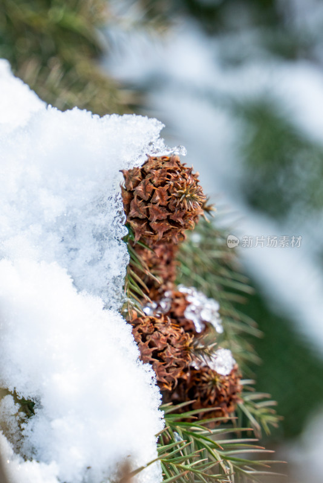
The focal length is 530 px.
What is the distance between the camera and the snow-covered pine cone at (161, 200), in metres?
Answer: 0.200 metres
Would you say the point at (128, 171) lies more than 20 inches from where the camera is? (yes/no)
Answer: no
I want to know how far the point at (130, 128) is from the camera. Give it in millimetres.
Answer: 209 millimetres
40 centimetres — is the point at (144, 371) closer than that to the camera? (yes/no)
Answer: yes
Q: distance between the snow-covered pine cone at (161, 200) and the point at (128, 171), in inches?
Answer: 0.7 inches
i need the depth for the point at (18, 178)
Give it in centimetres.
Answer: 20.1 centimetres
